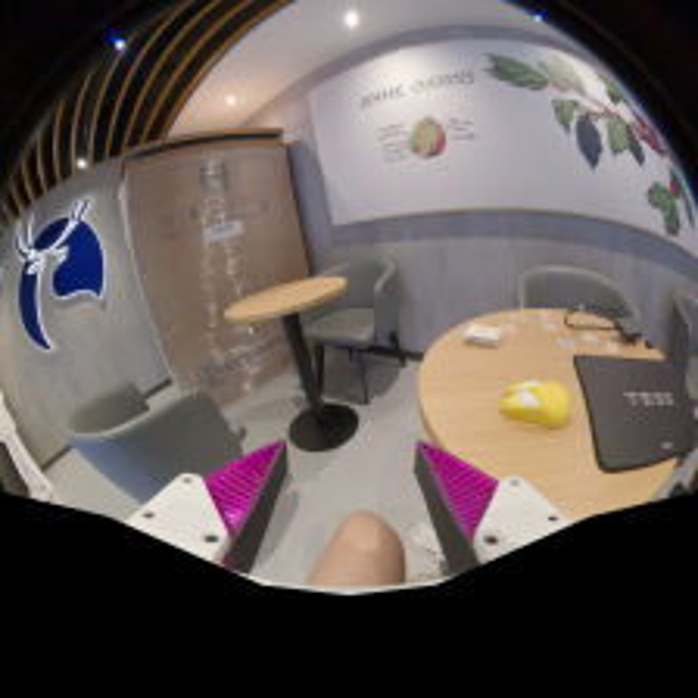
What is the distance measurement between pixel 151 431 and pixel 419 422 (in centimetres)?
127.8

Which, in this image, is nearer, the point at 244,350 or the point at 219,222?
the point at 219,222

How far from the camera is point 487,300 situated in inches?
56.65

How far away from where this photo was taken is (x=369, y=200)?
157.2 centimetres

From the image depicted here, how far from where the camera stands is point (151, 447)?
1.759 ft

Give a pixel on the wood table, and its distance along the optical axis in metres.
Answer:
[518, 359], 0.382 metres

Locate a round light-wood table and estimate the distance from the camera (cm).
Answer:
(500, 437), 25.7 cm

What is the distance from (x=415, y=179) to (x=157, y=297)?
170.5 cm

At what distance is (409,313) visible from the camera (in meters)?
1.83

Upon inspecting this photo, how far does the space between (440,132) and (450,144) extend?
0.09 meters

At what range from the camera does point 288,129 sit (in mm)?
1585

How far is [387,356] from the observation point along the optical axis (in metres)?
2.17

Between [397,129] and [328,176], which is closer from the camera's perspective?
[397,129]

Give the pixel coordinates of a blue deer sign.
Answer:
(54, 266)

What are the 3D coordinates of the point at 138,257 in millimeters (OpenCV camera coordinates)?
(-1271, -548, 1196)

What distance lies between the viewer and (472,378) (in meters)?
0.37

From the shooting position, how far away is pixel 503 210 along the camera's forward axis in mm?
1116

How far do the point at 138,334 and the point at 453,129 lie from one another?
9.992ft

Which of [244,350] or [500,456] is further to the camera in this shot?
[244,350]

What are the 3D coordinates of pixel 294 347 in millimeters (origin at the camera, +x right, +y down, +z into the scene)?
(-261, -3, 1281)

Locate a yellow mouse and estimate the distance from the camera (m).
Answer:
(537, 403), 0.249 m

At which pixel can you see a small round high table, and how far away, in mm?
(291,303), 964 mm
